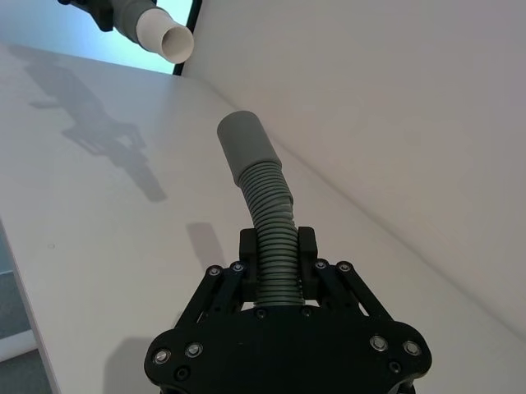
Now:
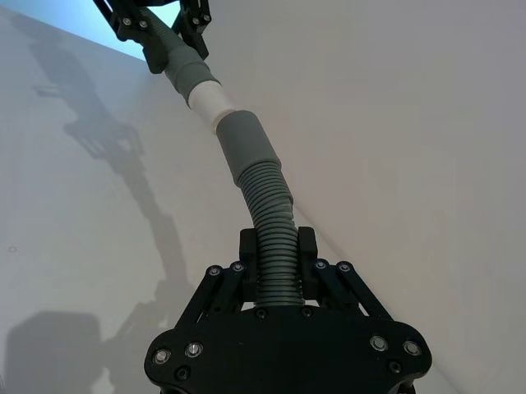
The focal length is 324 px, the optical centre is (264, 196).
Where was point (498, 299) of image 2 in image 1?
out of view
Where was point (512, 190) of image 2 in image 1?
out of view
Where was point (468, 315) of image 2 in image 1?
out of view
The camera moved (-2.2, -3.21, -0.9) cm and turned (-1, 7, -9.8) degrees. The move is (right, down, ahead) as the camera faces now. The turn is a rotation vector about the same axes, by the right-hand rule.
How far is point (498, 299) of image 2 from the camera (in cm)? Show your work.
In image 1: out of view, so can't triangulate
Estimated depth ≈ 40.4 cm
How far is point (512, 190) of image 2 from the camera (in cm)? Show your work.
In image 1: out of view, so can't triangulate
Estimated depth ≈ 39.4 cm
